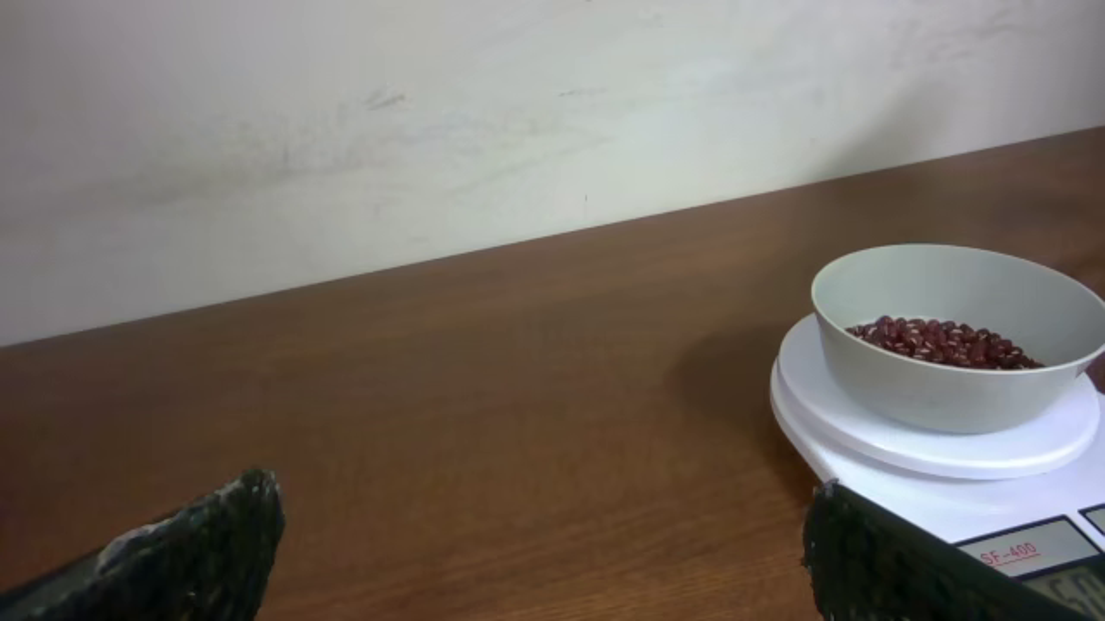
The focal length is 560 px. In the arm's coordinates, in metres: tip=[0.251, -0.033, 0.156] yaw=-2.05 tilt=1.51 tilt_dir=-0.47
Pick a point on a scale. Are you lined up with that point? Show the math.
Scale: at (998, 490)
Going straight down, the gripper lands: below the image
Gap right in the image ≈ 0.179 m
Gap up in the image ≈ 0.110 m
Image right, in the arm's axes = (cos(yaw), sin(yaw)) = (cos(-2.05), sin(-2.05)) = (-0.461, -0.887)
Image up, in the arm's axes = (-sin(yaw), cos(yaw)) = (0.887, -0.461)
Move = gap right * image right + gap up * image up = 0.179 * (-0.461, -0.887) + 0.110 * (0.887, -0.461) = (0.015, -0.209) m
Target = tip + move = (0.251, -0.033) + (0.015, -0.209) = (0.266, -0.242) m
Length of the move = sqrt(0.015^2 + (-0.209)^2) = 0.210 m
Lined up (within 0.02 m)? 0.210 >= 0.02, so no
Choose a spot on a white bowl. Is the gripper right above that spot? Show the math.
White bowl: at (988, 290)
Going straight down, the gripper lands: below the image
Gap right in the image ≈ 0.224 m
Gap up in the image ≈ 0.203 m
Image right, in the arm's axes = (cos(yaw), sin(yaw)) = (cos(-2.05), sin(-2.05)) = (-0.461, -0.887)
Image up, in the arm's axes = (-sin(yaw), cos(yaw)) = (0.887, -0.461)
Move = gap right * image right + gap up * image up = 0.224 * (-0.461, -0.887) + 0.203 * (0.887, -0.461) = (0.077, -0.292) m
Target = tip + move = (0.251, -0.033) + (0.077, -0.292) = (0.328, -0.325) m
Length of the move = sqrt(0.077^2 + (-0.292)^2) = 0.302 m
Lined up (within 0.02 m)? 0.302 >= 0.02, so no
